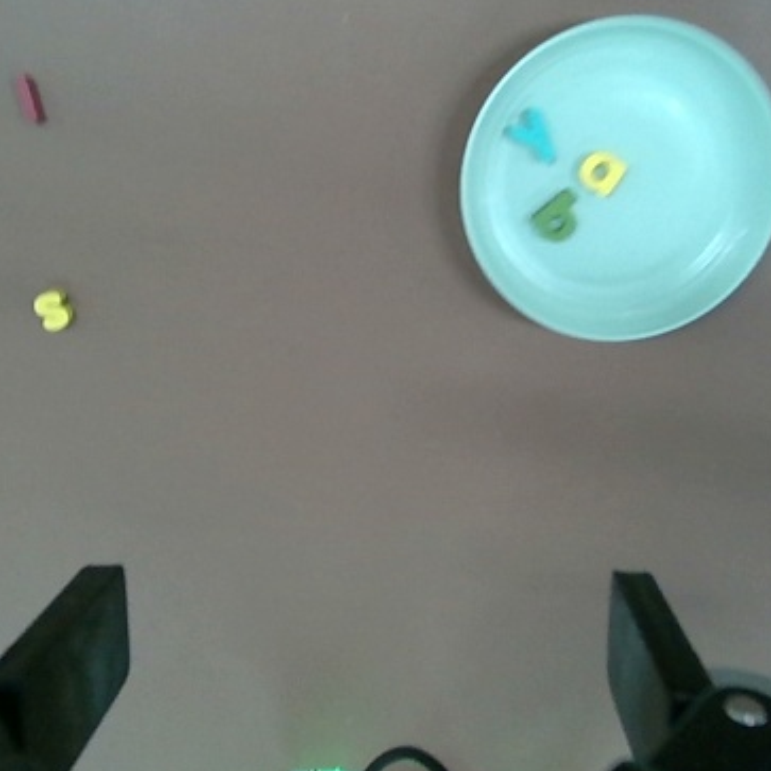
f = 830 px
**Please report the left/right offset of the blue plate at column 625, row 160 from the gripper.**
From here, 137 millimetres right.

**How much reach is still needed along the approach axis to get level with the blue plate?**
366 millimetres along the approach axis.

**How much do I need to move up or down, in my own frame, to center the gripper on the blue plate?**
Move 100 millimetres up.

